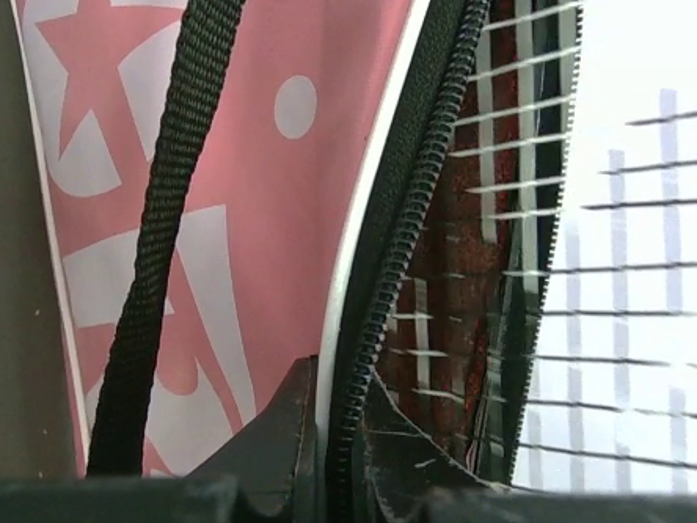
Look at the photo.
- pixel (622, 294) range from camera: 62.7 cm
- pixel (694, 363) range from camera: 59.4 cm
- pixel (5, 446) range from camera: 22.2 cm
